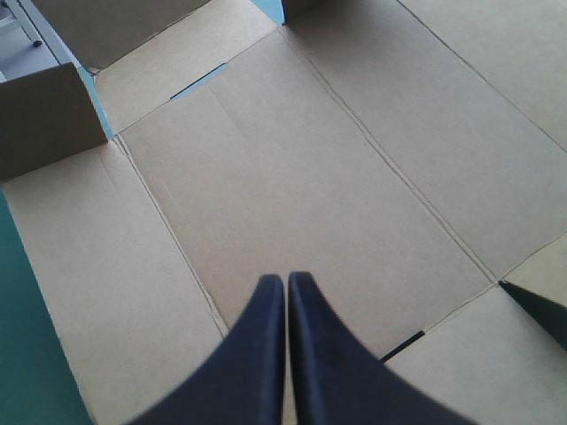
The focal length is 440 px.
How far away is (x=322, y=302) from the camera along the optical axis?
96mm

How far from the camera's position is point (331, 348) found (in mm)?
80

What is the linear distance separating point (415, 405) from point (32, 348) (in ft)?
1.328

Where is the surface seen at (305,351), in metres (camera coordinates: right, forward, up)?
(0.005, 0.081, -0.030)

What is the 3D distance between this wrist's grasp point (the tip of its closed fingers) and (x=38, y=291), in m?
0.377

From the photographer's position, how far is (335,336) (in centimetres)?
8.4

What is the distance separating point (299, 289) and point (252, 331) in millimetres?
23

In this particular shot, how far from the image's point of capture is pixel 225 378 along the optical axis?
71mm

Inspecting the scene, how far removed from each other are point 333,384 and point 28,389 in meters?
0.378

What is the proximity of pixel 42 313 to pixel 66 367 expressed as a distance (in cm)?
6.4

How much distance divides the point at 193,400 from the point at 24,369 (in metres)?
0.380

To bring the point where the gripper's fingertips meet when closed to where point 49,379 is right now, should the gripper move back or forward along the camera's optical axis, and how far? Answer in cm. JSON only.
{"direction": "forward", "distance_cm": 23.7}

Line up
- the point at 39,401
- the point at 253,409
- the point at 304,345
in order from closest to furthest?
the point at 253,409 < the point at 304,345 < the point at 39,401

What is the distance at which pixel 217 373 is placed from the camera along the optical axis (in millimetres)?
73

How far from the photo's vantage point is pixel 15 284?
0.425 m

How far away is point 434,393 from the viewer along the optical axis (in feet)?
0.953

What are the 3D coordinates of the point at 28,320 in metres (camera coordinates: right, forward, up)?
(-0.225, 0.396, -0.117)

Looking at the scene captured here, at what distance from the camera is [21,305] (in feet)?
1.340

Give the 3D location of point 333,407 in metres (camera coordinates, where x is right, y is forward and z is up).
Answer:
(0.007, 0.061, -0.030)

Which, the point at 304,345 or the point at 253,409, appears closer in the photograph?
the point at 253,409

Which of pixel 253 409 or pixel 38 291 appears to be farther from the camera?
pixel 38 291

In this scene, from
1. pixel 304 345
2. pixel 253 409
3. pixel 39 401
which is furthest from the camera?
pixel 39 401

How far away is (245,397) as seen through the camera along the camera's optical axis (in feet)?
0.212

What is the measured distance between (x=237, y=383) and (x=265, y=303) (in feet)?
0.098

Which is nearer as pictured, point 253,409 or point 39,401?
point 253,409

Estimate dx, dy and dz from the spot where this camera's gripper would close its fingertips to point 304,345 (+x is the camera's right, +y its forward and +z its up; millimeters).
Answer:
(3, -37, 2)
